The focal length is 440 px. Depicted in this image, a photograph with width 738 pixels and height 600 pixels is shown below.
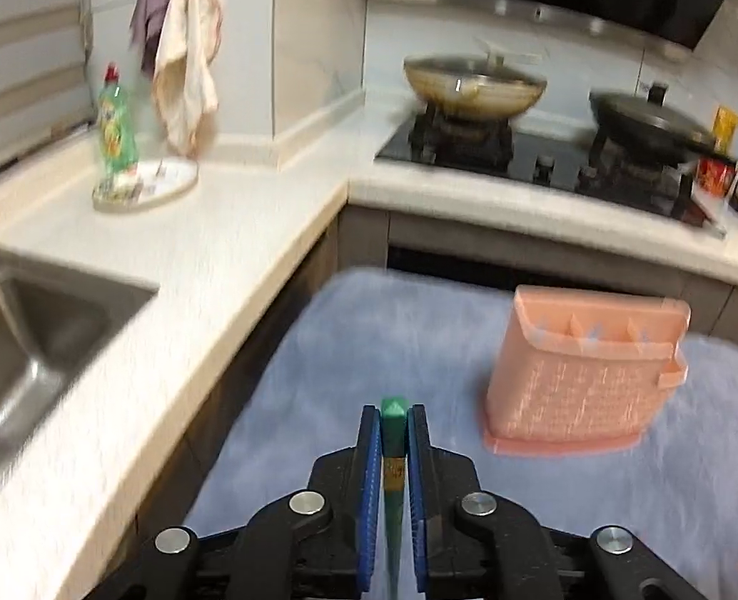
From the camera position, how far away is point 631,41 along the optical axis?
0.871m

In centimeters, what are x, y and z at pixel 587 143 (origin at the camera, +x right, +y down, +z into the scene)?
(61.2, -44.7, 107.8)

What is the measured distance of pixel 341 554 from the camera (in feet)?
0.220

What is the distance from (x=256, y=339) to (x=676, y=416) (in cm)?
52.3

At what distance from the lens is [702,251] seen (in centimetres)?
63.9

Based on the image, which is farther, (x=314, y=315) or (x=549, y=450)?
(x=314, y=315)

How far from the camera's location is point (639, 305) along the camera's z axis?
1.164ft

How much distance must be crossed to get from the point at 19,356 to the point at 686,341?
3.459 ft

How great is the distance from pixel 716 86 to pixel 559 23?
0.531 m

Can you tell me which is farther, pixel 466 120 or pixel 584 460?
pixel 466 120

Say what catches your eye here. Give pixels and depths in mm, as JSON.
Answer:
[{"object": "pink perforated utensil holder", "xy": [584, 376], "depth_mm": 324}, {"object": "green chopstick", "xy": [393, 432], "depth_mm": 116}]

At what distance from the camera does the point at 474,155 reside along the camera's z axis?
2.878 feet

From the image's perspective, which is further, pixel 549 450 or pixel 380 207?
pixel 380 207

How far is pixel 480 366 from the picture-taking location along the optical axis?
0.487m

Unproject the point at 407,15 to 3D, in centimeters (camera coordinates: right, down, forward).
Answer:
(9.7, -80.2, 104.9)

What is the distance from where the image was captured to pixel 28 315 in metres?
0.544

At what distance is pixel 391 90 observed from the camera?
3.940 ft

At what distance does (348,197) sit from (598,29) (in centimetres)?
83.2
